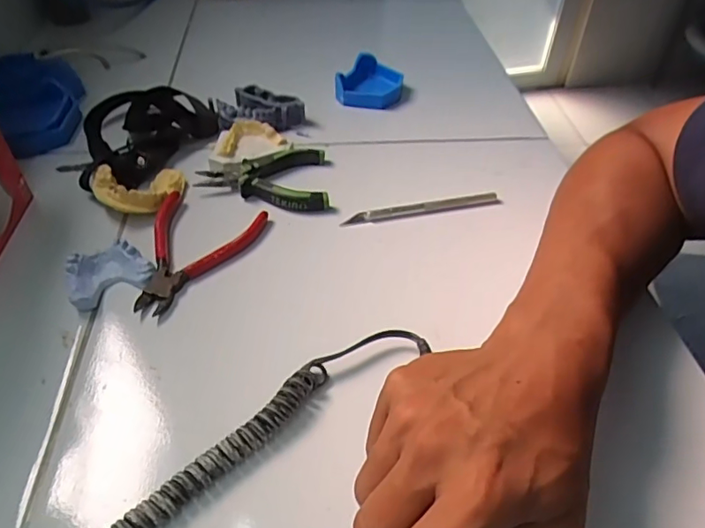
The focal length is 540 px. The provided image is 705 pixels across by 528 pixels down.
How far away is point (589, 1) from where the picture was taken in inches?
81.01

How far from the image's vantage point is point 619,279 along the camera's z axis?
311 millimetres

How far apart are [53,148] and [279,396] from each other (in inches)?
13.45

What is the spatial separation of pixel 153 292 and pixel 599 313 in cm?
28.3

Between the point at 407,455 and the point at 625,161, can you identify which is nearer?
the point at 407,455

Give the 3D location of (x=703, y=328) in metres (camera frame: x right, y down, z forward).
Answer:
(0.855, 0.158, 1.307)

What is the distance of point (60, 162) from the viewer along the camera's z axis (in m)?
0.479

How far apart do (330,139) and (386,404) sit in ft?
1.038

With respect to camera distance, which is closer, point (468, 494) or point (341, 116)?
point (468, 494)

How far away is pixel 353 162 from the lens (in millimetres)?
532

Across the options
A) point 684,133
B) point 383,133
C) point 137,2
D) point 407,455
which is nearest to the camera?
point 407,455

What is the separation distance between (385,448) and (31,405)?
0.334 metres

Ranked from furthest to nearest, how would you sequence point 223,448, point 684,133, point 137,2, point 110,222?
point 137,2 > point 110,222 > point 684,133 > point 223,448

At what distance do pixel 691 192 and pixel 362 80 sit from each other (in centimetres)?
35.1

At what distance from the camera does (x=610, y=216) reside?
344mm

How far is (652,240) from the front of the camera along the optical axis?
34.3cm

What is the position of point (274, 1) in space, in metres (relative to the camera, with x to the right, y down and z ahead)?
(-0.116, -0.390, 0.797)

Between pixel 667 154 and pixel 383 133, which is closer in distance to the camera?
pixel 667 154

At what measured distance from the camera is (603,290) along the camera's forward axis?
29.8 cm

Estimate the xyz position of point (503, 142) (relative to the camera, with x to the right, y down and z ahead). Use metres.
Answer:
(0.147, -0.119, 0.525)

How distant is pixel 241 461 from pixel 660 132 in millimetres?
350

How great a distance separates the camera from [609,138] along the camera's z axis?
0.415m

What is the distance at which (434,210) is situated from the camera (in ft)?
1.469
